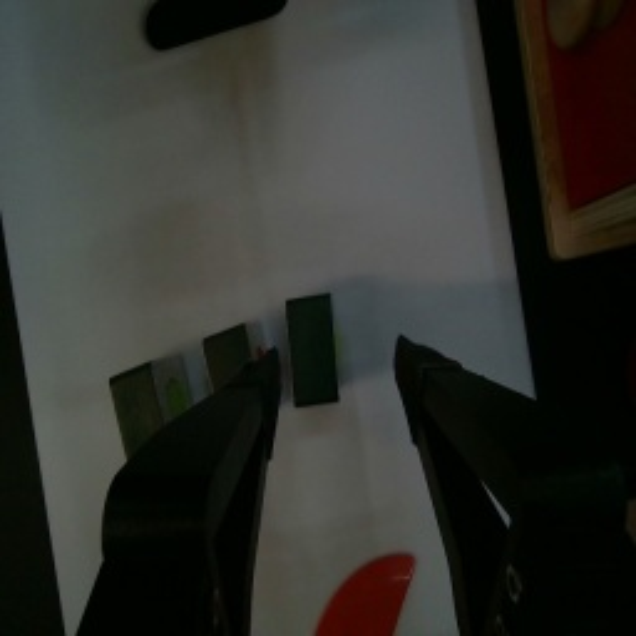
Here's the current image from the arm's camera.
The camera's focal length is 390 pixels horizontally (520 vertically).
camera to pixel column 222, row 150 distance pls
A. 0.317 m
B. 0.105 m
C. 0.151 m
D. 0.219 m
D
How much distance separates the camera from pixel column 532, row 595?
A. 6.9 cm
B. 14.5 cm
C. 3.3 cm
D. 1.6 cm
A
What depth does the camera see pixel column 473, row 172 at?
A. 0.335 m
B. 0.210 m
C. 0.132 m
B
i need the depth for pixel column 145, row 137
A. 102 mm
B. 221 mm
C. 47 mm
B
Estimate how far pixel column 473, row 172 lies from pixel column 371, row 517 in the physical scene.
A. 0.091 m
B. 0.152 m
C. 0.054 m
B
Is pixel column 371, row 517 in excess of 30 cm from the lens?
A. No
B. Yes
A
